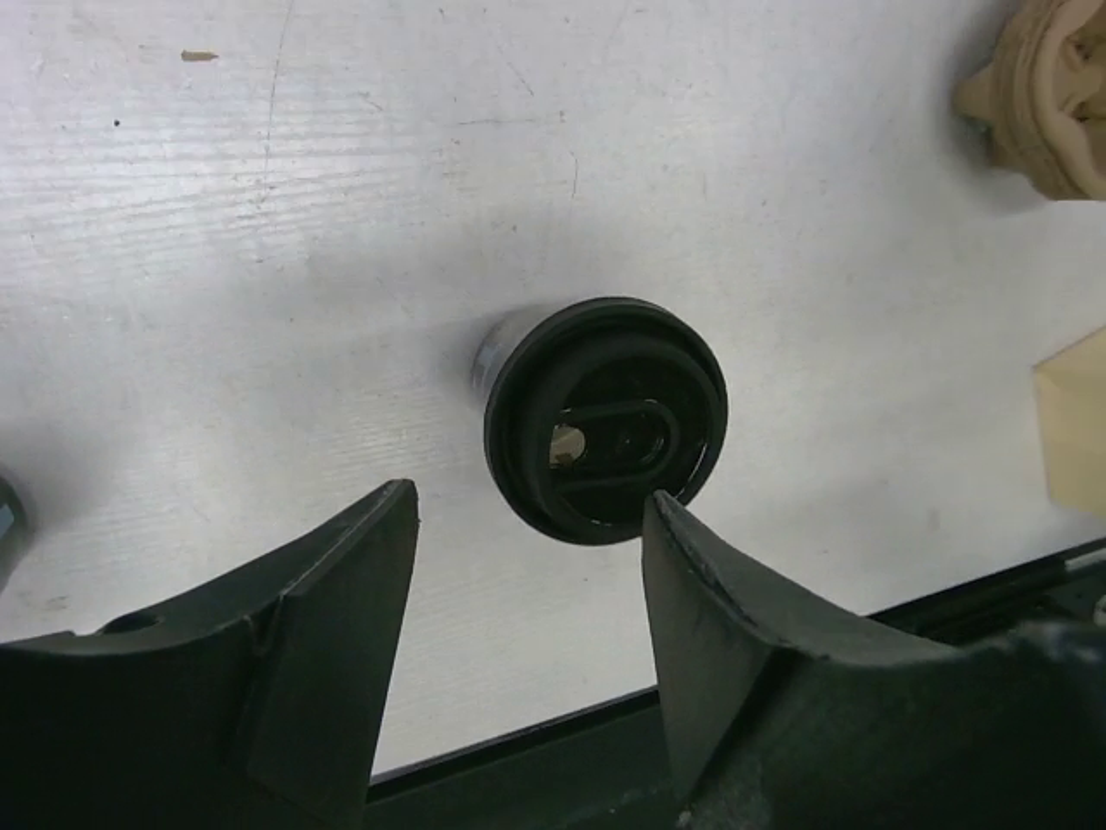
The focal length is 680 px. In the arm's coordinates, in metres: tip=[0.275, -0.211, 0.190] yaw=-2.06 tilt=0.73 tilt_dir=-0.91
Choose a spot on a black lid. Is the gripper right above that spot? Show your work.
Black lid: pixel (605, 415)
Spot straight below the gripper: (409, 376)
Gap right in the image ~ 0.047 m
Gap up in the image ~ 0.003 m
Image right, in the arm's axes = (cos(yaw), sin(yaw)) = (cos(-2.06), sin(-2.06)) = (-0.470, -0.883)
Image up, in the arm's axes = (-sin(yaw), cos(yaw)) = (0.883, -0.470)
Move = gap right * image right + gap up * image up = 0.047 * (-0.470, -0.883) + 0.003 * (0.883, -0.470) = (-0.019, -0.043) m
New position = tip + move = (0.275, -0.211) + (-0.019, -0.043) = (0.256, -0.254) m
Distance to move = sqrt((-0.019)**2 + (-0.043)**2) = 0.047 m
Lined up (within 0.02 m)? 0.047 >= 0.02, so no
